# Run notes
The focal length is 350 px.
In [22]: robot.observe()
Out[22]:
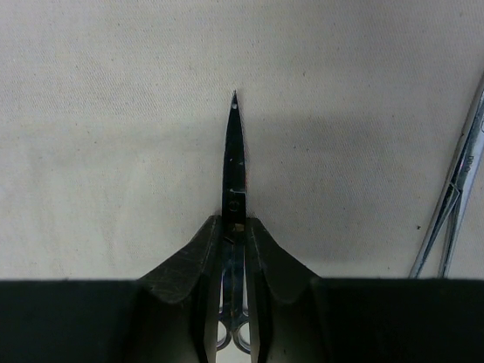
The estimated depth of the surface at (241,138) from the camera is 5.1 in.
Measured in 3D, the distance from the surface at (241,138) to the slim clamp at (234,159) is 0.4 in.
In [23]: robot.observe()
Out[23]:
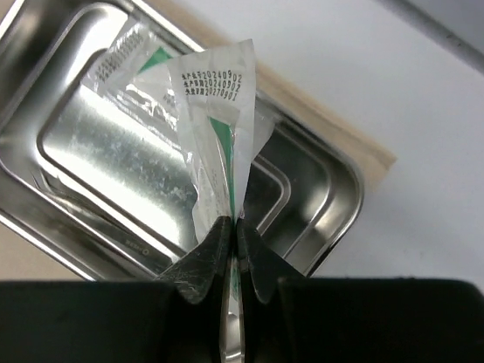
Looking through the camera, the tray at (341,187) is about 9.9 in away.
